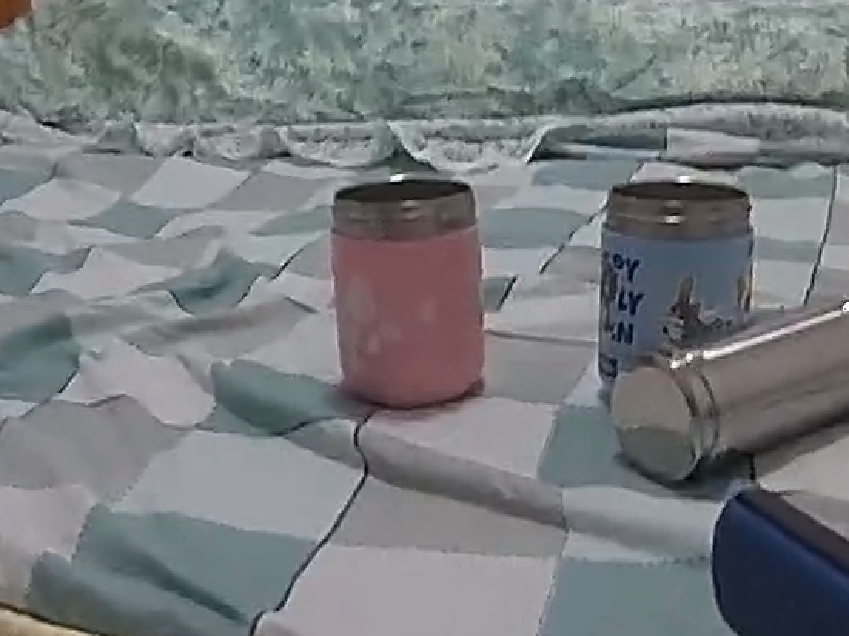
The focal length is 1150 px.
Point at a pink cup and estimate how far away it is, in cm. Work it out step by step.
Pixel: (407, 291)
Opposite edges: (334, 299), (481, 288)
Size in the image = sqrt((481 - 334)^2 + (299 - 288)^2) = 147 px
Real size ≈ 7.9 cm
Distance from the camera = focal length * real size / size in the image = 1150 * 7.9 / 147 = 61.8 cm
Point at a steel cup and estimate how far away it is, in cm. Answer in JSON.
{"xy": [754, 388], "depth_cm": 50.6}
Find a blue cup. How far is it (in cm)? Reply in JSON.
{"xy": [674, 281], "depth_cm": 56.1}
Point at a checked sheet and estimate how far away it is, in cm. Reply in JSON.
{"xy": [188, 504], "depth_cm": 49.7}
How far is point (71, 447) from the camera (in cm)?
55.3
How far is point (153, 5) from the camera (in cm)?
163.7
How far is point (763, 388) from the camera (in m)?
0.51
